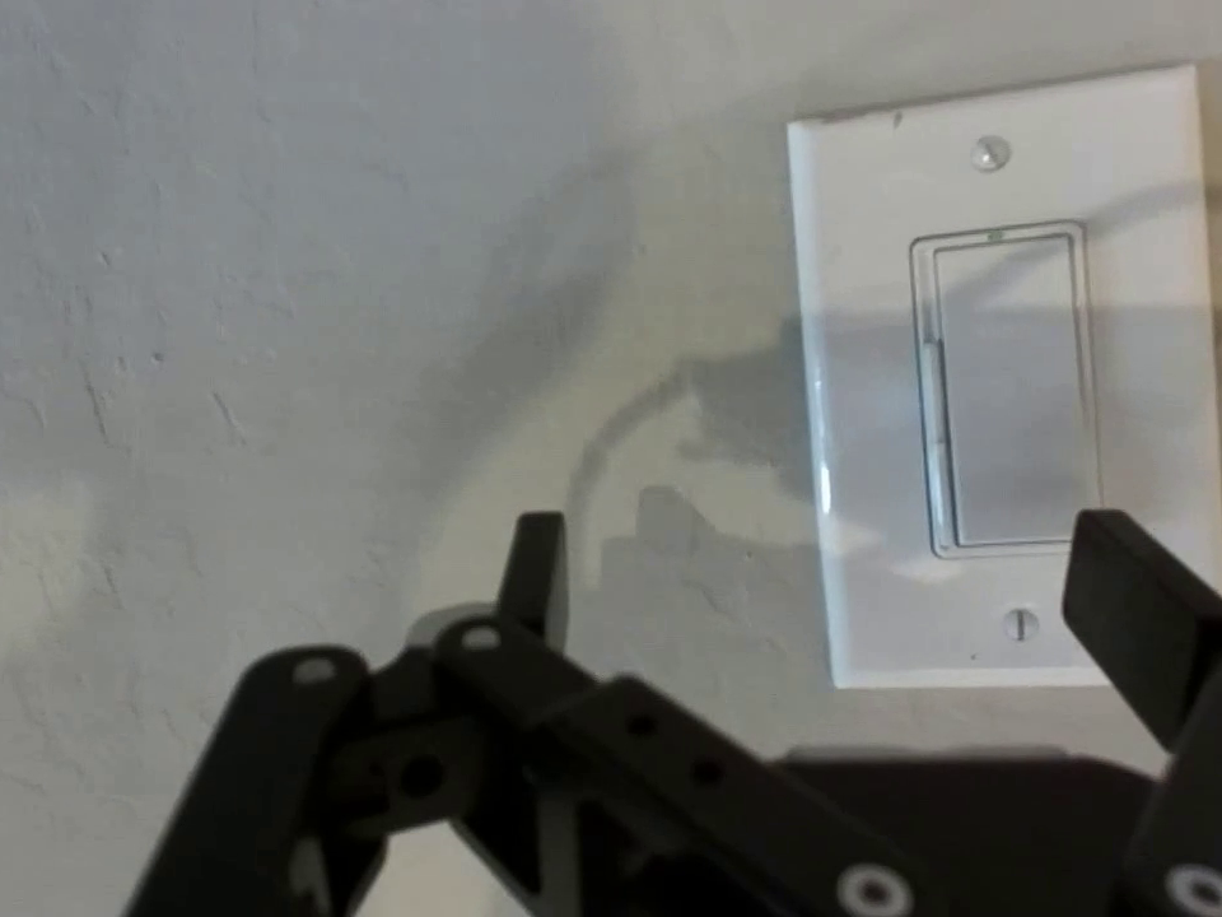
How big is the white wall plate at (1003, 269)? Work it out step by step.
Physical size ~ 12.1 cm
Edge pixels: (991, 95), (1033, 684)
Size in the image = sqrt((1033 - 991)**2 + (684 - 95)**2) = 590 px
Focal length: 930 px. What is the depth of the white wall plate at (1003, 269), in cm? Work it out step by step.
Depth = focal length * physical size / size in the image = 930 * 12.1 / 590 = 19.1 cm
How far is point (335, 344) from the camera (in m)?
0.230
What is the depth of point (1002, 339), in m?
0.190
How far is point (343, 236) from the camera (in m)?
0.228
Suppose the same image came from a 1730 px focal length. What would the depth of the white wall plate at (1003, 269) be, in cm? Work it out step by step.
Depth = focal length * physical size / size in the image = 1730 * 12.1 / 590 = 35.5 cm
